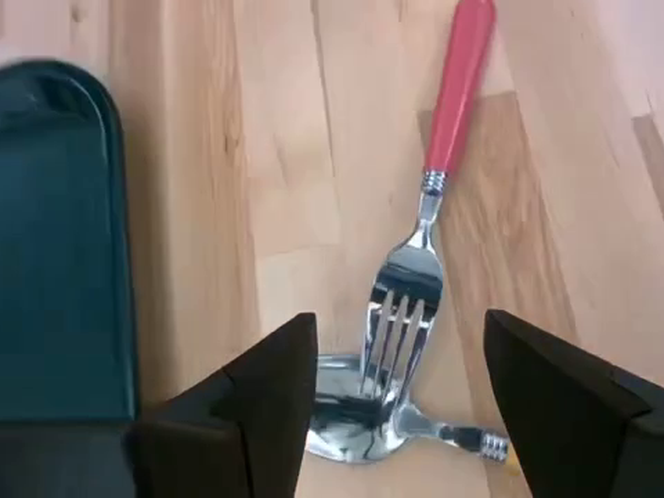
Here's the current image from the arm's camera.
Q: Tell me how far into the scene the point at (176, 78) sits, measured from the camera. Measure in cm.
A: 25.2 centimeters
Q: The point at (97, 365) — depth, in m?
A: 0.222 meters
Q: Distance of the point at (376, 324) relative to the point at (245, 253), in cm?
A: 7.3 centimeters
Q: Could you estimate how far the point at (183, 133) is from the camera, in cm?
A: 24.2 centimeters
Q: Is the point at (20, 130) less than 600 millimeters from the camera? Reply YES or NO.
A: YES
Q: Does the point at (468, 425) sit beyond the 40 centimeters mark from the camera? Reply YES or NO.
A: NO
